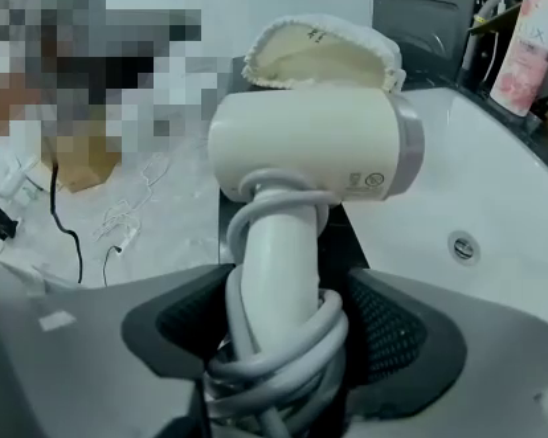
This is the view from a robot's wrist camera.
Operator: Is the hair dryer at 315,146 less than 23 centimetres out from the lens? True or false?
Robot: true
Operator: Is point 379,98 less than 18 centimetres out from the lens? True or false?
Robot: true
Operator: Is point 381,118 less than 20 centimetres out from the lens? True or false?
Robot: true
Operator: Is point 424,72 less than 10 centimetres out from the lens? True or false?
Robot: false
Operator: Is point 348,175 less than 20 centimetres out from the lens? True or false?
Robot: true
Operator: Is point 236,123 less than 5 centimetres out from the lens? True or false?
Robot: false
